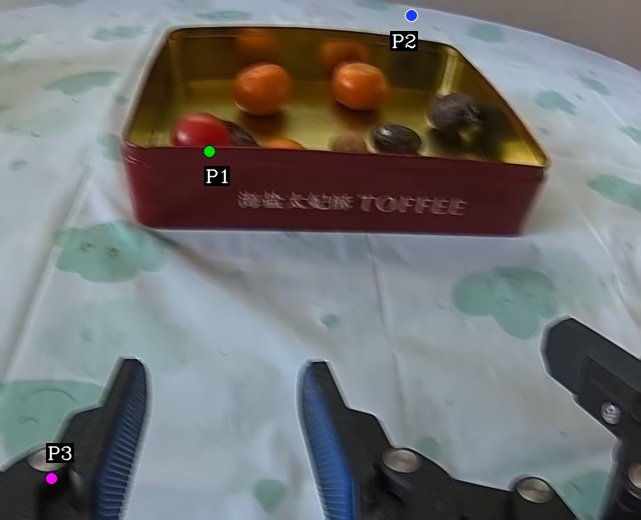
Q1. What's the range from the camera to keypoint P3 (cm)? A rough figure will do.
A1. 6

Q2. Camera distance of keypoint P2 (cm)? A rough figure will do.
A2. 55

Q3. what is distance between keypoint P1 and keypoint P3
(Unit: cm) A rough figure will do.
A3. 17

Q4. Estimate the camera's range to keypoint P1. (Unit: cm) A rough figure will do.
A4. 21

